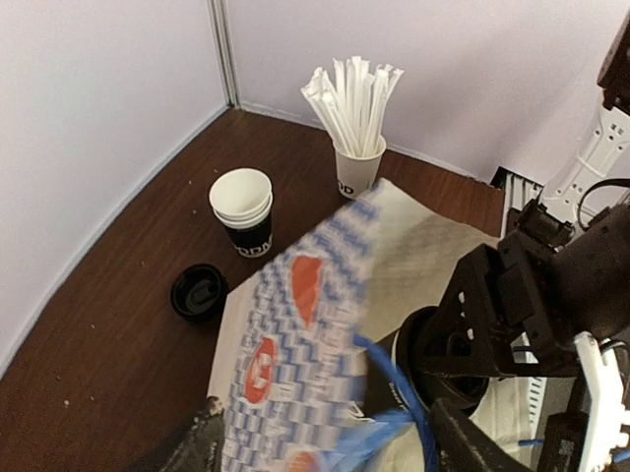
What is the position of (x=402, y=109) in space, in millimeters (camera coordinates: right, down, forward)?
(171, -298, 668)

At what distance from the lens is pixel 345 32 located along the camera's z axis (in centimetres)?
58.0

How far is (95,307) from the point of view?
47.2 centimetres

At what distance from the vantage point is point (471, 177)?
64.8cm

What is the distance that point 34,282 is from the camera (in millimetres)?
457

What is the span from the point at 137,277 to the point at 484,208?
65.8 centimetres

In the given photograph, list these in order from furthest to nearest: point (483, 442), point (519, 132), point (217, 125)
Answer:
point (217, 125) > point (519, 132) > point (483, 442)

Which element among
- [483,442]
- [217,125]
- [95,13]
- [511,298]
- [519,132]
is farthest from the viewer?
[217,125]

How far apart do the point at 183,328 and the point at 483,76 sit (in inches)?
27.05

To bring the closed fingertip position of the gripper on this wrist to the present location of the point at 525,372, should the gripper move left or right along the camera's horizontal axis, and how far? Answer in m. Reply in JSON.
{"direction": "right", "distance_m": 0.099}

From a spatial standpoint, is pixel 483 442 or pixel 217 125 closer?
pixel 483 442

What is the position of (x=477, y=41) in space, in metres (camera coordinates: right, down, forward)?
(0.280, -0.371, 0.478)

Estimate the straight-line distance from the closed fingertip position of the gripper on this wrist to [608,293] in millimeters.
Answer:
136

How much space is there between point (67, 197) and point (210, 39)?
489 millimetres

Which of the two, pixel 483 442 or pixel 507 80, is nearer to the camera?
pixel 483 442

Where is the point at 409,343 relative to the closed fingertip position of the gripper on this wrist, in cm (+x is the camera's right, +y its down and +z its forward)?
(5.7, 1.4, 12.1)

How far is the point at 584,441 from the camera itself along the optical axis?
10.7 centimetres

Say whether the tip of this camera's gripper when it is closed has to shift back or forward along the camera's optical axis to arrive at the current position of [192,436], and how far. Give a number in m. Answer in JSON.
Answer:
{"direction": "back", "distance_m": 0.023}

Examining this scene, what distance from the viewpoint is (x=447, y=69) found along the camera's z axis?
550 millimetres

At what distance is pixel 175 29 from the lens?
557 millimetres

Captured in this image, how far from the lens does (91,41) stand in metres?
0.40

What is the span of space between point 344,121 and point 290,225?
202 millimetres

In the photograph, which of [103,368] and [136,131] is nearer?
[103,368]

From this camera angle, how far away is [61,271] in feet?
1.67

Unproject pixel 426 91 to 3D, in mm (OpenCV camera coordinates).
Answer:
(212, -317, 608)

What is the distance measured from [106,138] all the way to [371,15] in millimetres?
564

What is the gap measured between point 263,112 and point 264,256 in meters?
0.46
